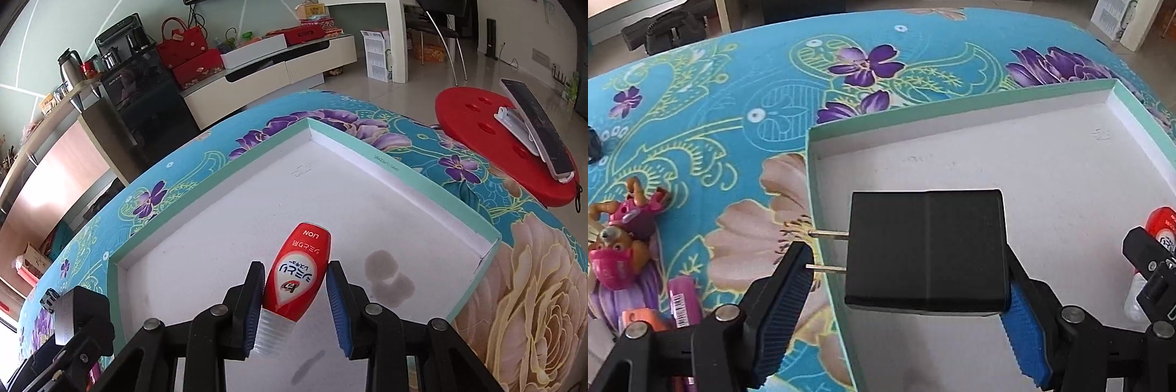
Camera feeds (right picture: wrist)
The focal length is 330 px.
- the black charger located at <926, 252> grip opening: 49 mm
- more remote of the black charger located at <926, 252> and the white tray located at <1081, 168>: the white tray
